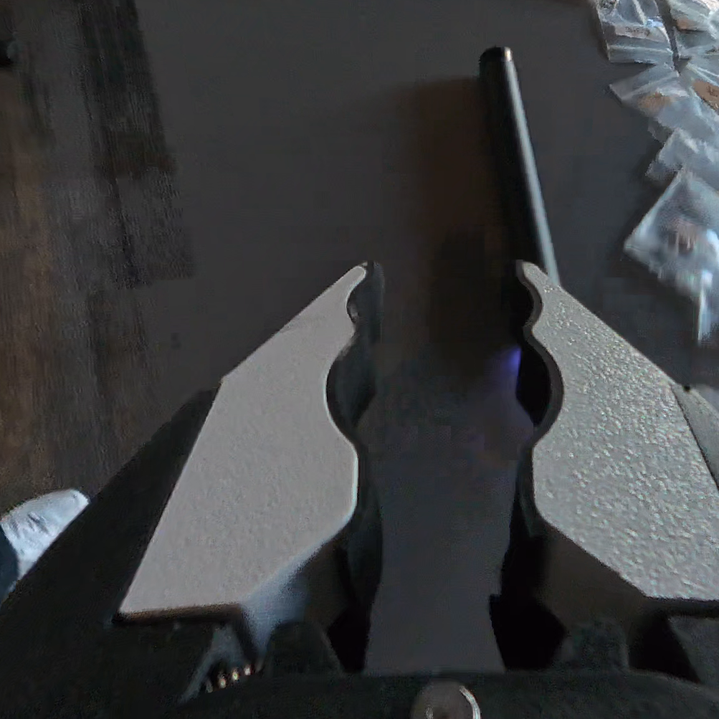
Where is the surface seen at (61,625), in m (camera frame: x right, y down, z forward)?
(-0.030, 0.028, 0.070)

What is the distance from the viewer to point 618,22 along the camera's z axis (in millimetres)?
296

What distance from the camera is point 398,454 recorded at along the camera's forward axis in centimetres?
19.4

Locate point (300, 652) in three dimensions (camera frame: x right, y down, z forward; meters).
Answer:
(-0.005, 0.029, 0.063)

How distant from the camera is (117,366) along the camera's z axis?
1.33 metres

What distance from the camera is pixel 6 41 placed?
62.79 inches

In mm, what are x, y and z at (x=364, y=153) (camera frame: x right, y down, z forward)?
(5, -91, 246)

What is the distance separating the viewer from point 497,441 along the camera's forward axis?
0.20 meters

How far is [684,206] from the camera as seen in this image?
24.2cm

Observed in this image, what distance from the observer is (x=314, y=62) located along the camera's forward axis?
26.7 centimetres

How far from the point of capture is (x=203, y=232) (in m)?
0.23

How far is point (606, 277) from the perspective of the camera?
0.746ft
